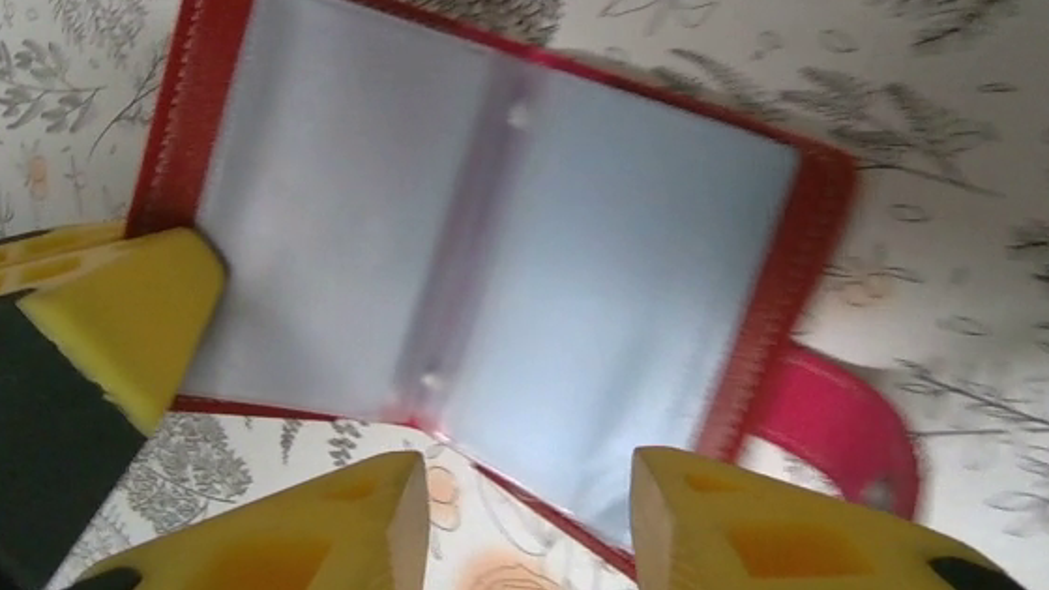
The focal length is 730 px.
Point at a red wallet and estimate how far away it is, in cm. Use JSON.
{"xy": [501, 246], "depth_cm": 17.8}
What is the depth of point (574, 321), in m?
0.17
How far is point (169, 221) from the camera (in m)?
0.16
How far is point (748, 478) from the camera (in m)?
0.08
